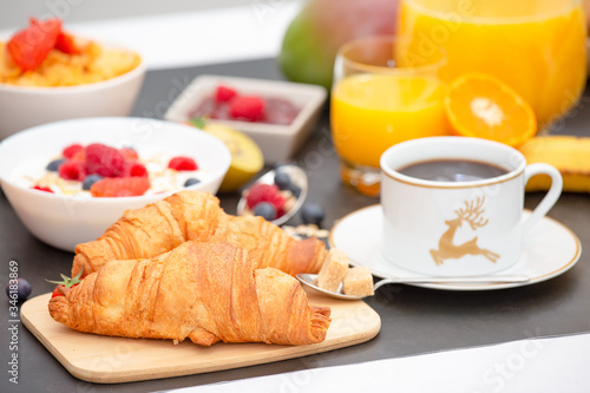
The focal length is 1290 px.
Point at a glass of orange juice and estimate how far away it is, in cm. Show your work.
Location: (381, 105)
Endpoints: (352, 185), (397, 40)
Size in pixels = √((397 − 352)² + (185 − 40)²) = 152 px
True size ≈ 11.0 cm
Depth = focal length × true size ÷ size in pixels = 1290 × 11.0 ÷ 152 = 93.4 cm
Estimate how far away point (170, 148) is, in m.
0.93
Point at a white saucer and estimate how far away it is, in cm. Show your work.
Location: (532, 261)
Endpoints: (329, 242), (577, 259)
Size in pixels = √((577 − 329)² + (259 − 242)²) = 249 px
True size ≈ 15.6 cm
Depth = focal length × true size ÷ size in pixels = 1290 × 15.6 ÷ 249 = 80.8 cm
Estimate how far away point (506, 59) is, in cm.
96.3
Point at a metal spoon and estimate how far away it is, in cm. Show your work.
Location: (410, 280)
Endpoints: (303, 285), (528, 277)
Size in pixels = √((528 − 303)² + (285 − 277)²) = 225 px
True size ≈ 13.3 cm
Depth = focal length × true size ÷ size in pixels = 1290 × 13.3 ÷ 225 = 76.3 cm
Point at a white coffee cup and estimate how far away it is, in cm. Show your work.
Location: (457, 208)
Endpoints: (384, 217), (558, 196)
Size in pixels = √((558 − 384)² + (217 − 196)²) = 175 px
True size ≈ 10.5 cm
Depth = focal length × true size ÷ size in pixels = 1290 × 10.5 ÷ 175 = 77.4 cm
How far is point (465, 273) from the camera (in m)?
0.78
